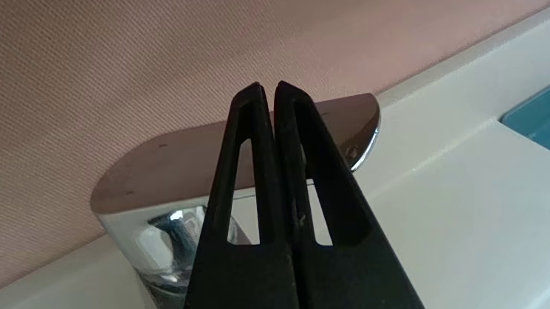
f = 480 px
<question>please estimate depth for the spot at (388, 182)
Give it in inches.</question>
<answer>Approximately 15 in.</answer>
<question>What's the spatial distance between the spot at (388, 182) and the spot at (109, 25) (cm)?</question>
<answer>Just about 25 cm.</answer>
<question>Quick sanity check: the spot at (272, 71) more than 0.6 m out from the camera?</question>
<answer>No.</answer>
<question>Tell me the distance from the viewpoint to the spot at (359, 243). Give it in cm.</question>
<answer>That's 9 cm.</answer>
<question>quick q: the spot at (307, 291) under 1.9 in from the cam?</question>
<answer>No.</answer>
